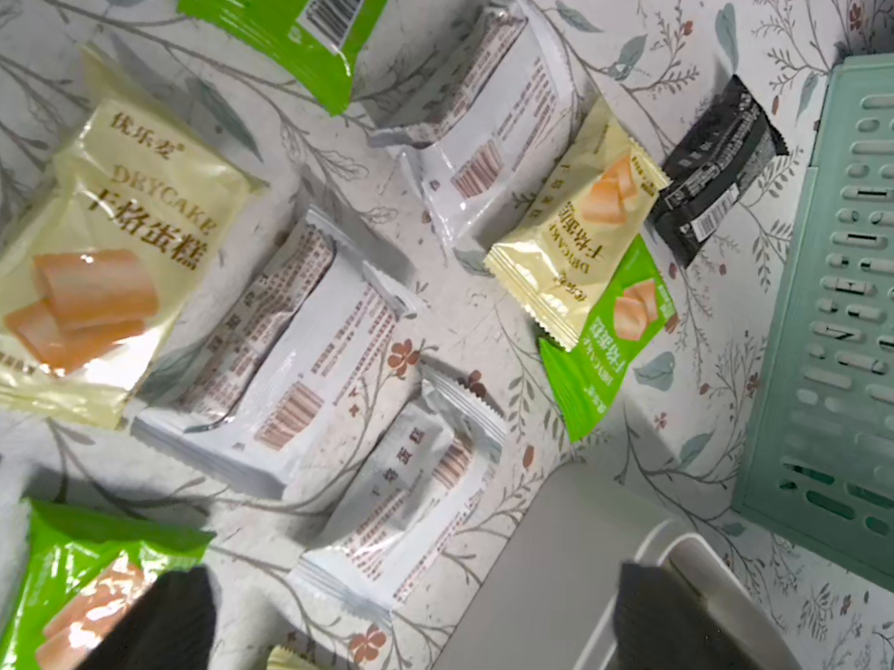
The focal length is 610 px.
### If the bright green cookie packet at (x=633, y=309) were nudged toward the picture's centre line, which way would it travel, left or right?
left

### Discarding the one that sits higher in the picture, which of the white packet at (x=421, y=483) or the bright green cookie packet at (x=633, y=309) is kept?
the white packet

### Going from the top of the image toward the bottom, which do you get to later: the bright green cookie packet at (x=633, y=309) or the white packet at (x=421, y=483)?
the white packet

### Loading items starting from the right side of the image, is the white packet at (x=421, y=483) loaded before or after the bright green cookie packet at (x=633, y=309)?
after

